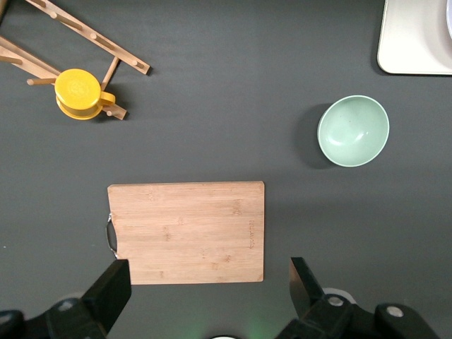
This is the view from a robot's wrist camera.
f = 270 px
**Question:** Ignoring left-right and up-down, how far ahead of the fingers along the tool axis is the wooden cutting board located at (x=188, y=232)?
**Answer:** Around 42.8 centimetres forward.

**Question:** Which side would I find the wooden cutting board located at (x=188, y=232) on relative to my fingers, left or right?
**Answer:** Left, I think.

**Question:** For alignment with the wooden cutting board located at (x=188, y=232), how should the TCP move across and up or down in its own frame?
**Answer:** Move the gripper 7.6 centimetres left and 10.8 centimetres down.

